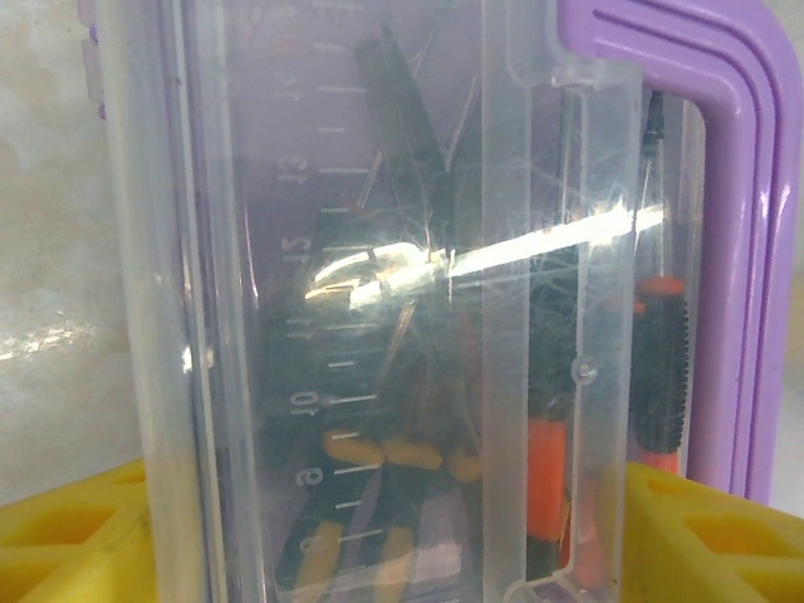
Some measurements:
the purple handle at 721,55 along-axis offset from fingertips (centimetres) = 3
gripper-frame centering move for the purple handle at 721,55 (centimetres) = right by 6, up by 7
